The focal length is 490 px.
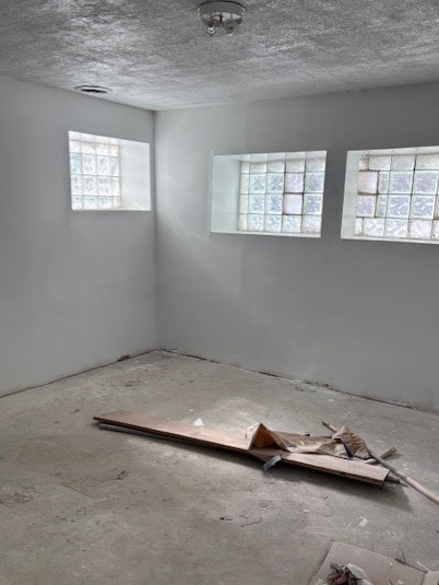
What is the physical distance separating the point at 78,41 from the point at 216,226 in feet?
8.62

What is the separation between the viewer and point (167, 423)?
3748 mm

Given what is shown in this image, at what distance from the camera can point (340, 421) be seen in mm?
4042

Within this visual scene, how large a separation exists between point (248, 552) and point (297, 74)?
3.36 meters

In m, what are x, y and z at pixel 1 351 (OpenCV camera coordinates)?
(-1.96, 0.53, 4.33)

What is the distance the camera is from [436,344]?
423 cm

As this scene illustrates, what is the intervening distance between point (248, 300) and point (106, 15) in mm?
3142

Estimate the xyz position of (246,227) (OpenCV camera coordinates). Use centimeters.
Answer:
(30, -73, 556)

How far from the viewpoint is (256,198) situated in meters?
5.45

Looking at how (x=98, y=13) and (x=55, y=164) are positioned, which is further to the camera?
(x=55, y=164)

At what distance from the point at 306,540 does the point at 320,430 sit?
54.1 inches

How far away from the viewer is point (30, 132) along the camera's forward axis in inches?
171

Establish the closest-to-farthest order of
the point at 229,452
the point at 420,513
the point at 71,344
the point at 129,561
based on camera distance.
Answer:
the point at 129,561 → the point at 420,513 → the point at 229,452 → the point at 71,344

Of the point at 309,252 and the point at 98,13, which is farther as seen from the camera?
the point at 309,252

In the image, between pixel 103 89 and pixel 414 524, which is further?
pixel 103 89

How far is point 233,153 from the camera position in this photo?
5.14 m

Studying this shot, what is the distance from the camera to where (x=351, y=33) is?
2.89m

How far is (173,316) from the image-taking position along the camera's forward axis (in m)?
5.87

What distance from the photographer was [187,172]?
5.51 metres

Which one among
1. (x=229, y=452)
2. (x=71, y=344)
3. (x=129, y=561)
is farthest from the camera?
(x=71, y=344)

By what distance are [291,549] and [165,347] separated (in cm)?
373

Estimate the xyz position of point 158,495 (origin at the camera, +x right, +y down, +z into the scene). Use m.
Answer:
(-0.37, 1.23, 2.89)

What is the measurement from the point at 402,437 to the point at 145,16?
133 inches
